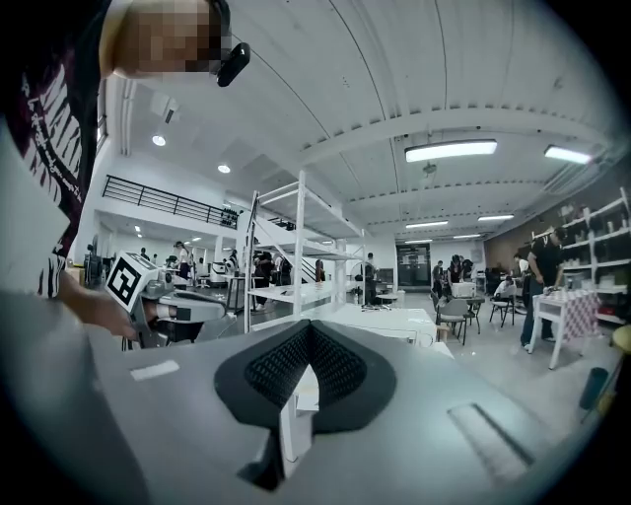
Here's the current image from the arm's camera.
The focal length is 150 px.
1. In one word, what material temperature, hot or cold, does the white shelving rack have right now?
Unknown
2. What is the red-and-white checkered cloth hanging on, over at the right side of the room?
The checkered cloth is hanging on a small white table.
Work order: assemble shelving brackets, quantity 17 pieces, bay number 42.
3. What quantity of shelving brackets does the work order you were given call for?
17 pieces
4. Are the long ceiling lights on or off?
They are on.
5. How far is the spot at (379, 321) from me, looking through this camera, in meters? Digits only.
0.52
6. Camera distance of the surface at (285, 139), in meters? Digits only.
1.72
